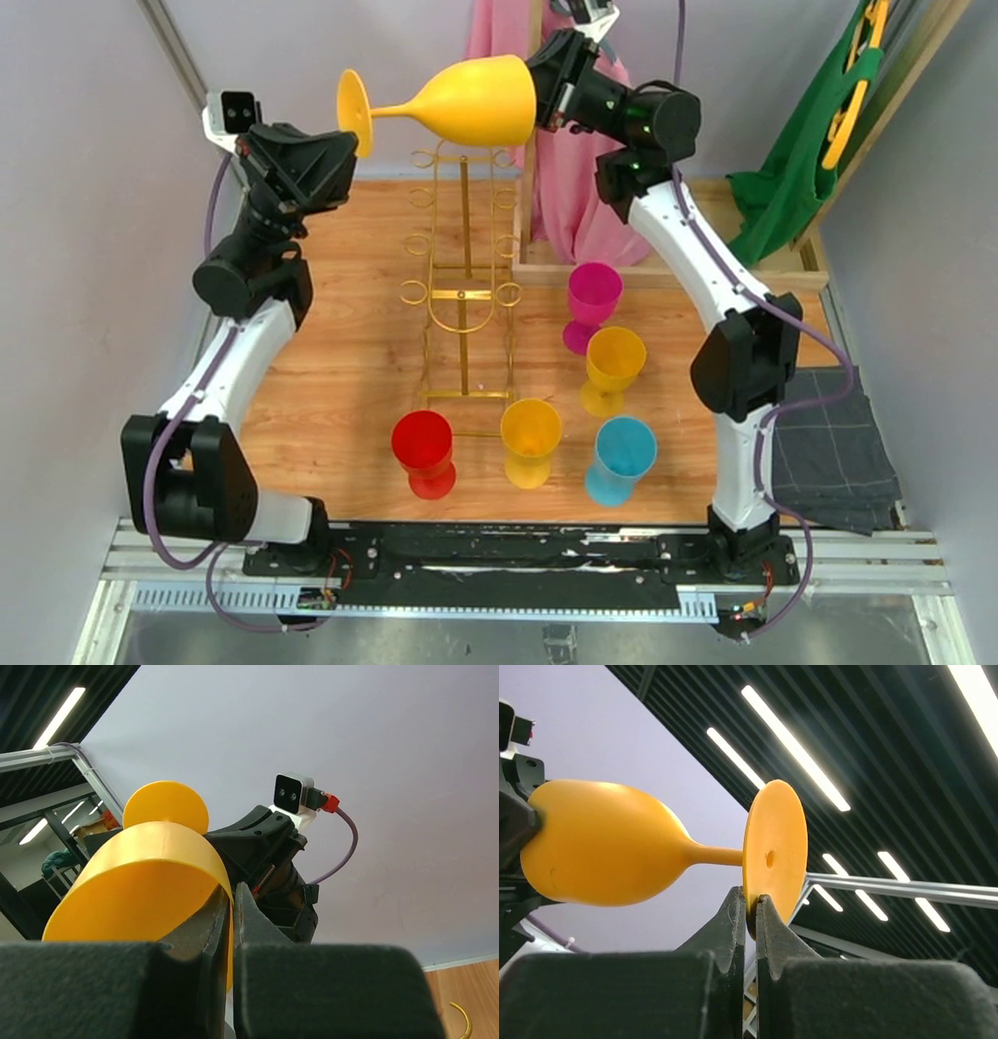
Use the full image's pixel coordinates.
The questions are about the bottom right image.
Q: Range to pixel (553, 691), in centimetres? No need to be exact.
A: 76 centimetres
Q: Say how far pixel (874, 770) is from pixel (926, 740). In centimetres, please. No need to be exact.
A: 43 centimetres
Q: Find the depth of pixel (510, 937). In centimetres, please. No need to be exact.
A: 32 centimetres
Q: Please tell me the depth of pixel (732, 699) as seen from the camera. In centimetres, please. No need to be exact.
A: 241 centimetres
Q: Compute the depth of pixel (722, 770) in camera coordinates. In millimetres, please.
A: 3340 millimetres
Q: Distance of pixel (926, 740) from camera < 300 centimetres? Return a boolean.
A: True
